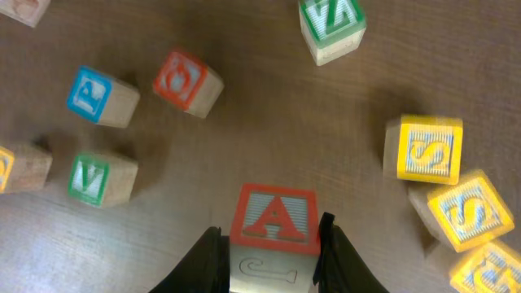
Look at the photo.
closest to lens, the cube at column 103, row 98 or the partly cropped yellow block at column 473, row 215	the partly cropped yellow block
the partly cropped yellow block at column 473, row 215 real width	3 cm
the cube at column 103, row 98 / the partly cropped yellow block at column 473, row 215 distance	24 cm
